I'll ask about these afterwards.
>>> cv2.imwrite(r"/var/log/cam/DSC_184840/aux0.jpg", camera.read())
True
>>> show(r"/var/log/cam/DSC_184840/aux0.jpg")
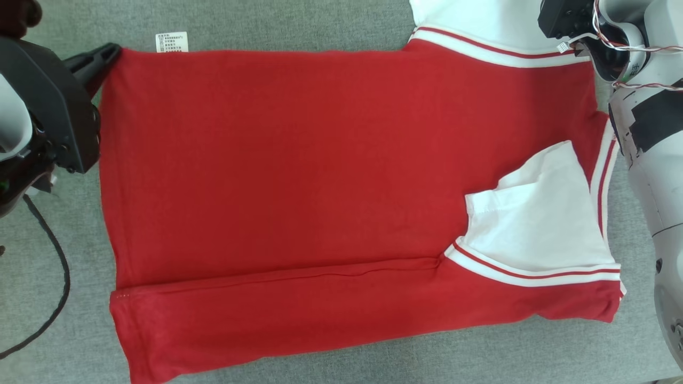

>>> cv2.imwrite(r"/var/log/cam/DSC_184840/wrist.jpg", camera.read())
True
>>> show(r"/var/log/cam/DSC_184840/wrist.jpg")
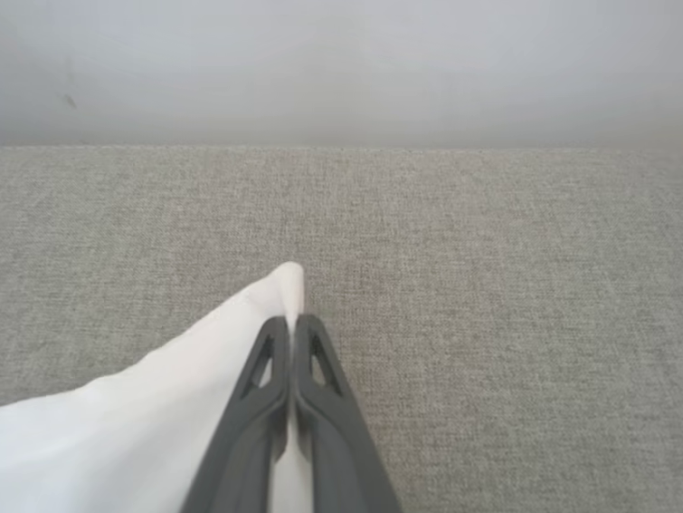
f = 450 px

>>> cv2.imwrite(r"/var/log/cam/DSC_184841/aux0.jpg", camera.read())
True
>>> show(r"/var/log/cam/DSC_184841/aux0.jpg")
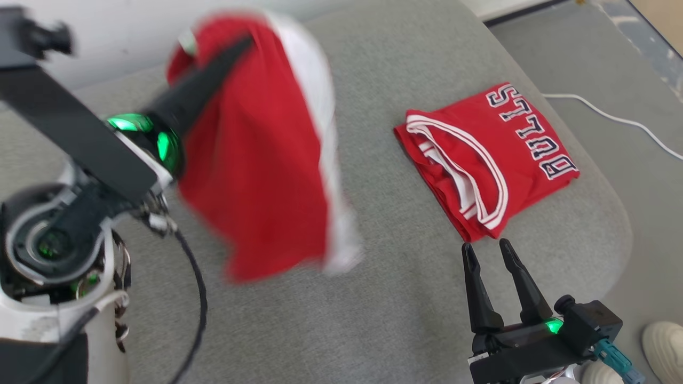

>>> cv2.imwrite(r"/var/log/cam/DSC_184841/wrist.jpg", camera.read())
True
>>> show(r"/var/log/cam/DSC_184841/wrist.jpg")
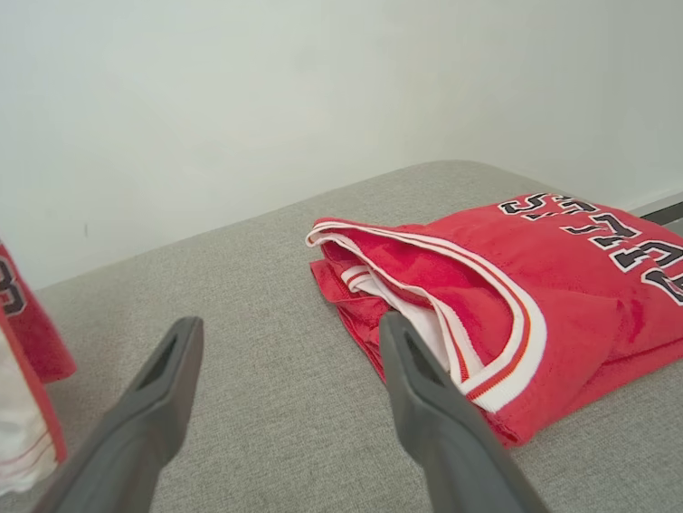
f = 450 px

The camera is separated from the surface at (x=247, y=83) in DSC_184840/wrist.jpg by 30 cm.
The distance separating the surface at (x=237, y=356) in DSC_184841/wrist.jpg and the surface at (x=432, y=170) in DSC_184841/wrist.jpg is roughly 33 cm.
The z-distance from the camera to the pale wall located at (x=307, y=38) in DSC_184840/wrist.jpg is 27 cm.
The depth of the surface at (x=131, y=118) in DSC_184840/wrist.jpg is 32 cm.
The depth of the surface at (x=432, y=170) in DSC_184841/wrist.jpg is 51 cm.
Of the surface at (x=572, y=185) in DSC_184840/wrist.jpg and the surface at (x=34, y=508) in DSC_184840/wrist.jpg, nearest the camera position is the surface at (x=34, y=508) in DSC_184840/wrist.jpg.
